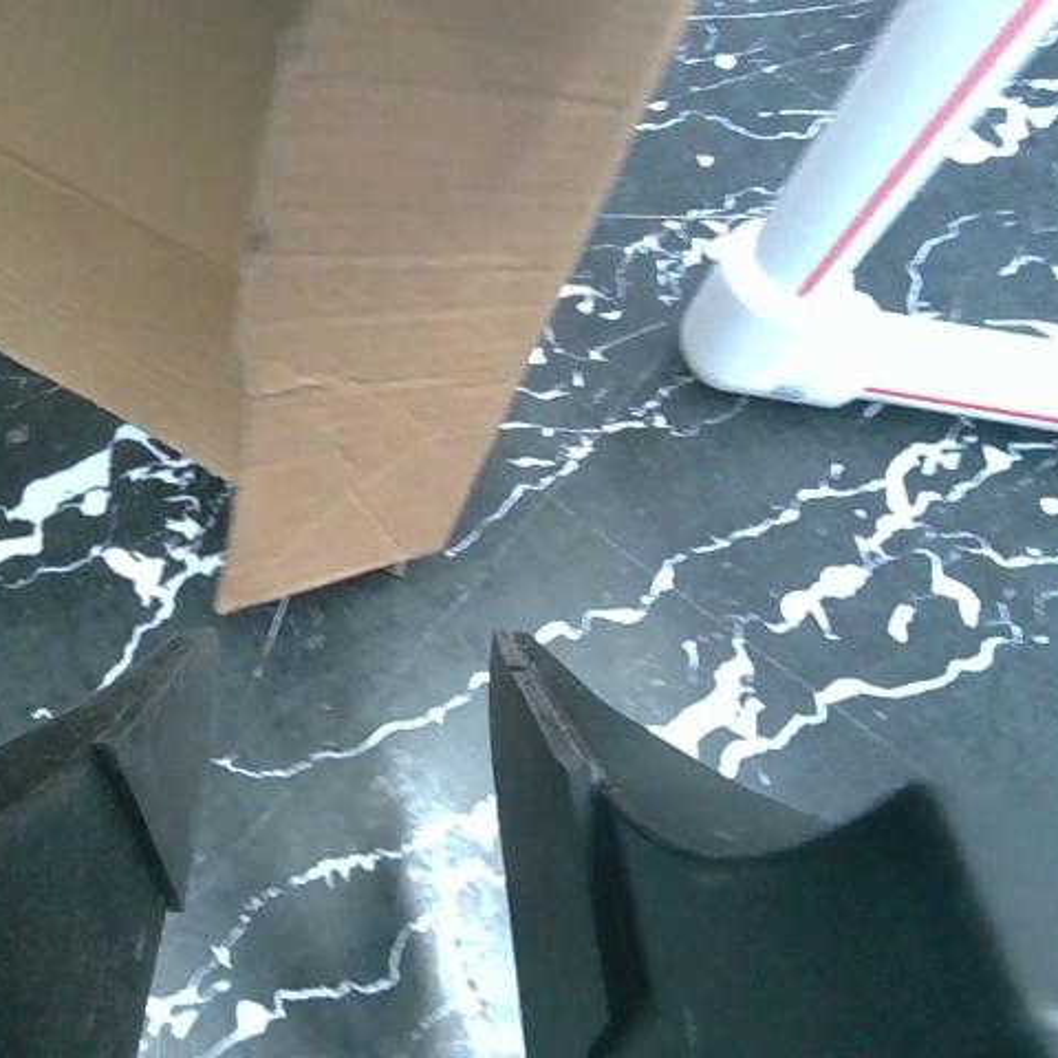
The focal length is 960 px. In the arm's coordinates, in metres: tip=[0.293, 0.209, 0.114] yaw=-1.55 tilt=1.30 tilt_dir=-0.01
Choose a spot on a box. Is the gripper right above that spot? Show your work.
Box: at (219, 258)
Where the gripper would land: (328, 771)
Gap right in the image: about -0.036 m
Gap up in the image: about 0.151 m
Image right, in the arm's axes = (cos(yaw), sin(yaw)) = (cos(-1.55), sin(-1.55)) = (0.021, -1.000)
Image up, in the arm's axes = (-sin(yaw), cos(yaw)) = (1.000, 0.021)
Move = gap right * image right + gap up * image up = -0.036 * (0.021, -1.000) + 0.151 * (1.000, 0.021) = (0.150, 0.039) m
Target = tip + move = (0.293, 0.209) + (0.150, 0.039) = (0.443, 0.248) m
Length of the move = sqrt(0.150^2 + 0.039^2) = 0.155 m
Lined up (within 0.02 m)? 0.155 >= 0.02, so no
